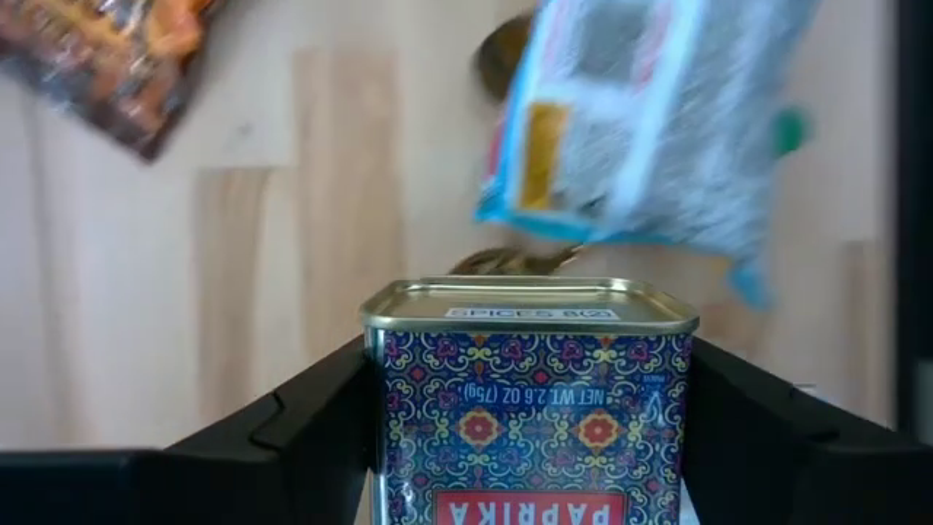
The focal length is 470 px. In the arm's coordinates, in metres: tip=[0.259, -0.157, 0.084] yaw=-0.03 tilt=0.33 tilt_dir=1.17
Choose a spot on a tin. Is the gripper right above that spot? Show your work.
Tin: pixel (528, 401)
Going straight down, the gripper lands at: (514, 348)
Error right in the image: about -0.003 m
Error up in the image: about -0.004 m
Image right, in the arm's axes = (cos(yaw), sin(yaw)) = (cos(-0.03), sin(-0.03)) = (1.000, -0.030)
Image up, in the arm's axes = (-sin(yaw), cos(yaw)) = (0.030, 1.000)
Move = error right * image right + error up * image up = -0.003 * (1.000, -0.030) + (-0.004) * (0.030, 1.000) = (-0.003, -0.004) m
Goal = tip + move = (0.259, -0.157) + (-0.003, -0.004) = (0.256, -0.161) m
Distance to move = sqrt((-0.003)^2 + (-0.004)^2) = 0.005 m
Lined up (within 0.02 m)? 0.005 < 0.02, so yes
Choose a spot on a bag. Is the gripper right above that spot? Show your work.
Bag: pixel (640, 124)
Going straight down, the gripper lands at: (514, 348)
Error right in the image: about 0.054 m
Error up in the image: about 0.065 m
Image right, in the arm's axes = (cos(yaw), sin(yaw)) = (cos(-0.03), sin(-0.03)) = (1.000, -0.030)
Image up, in the arm's axes = (-sin(yaw), cos(yaw)) = (0.030, 1.000)
Move = error right * image right + error up * image up = 0.054 * (1.000, -0.030) + 0.065 * (0.030, 1.000) = (0.056, 0.063) m
Goal = tip + move = (0.259, -0.157) + (0.056, 0.063) = (0.315, -0.094) m
Distance to move = sqrt(0.056^2 + 0.063^2) = 0.084 m
Lined up (within 0.02 m)? 0.084 >= 0.02, so no
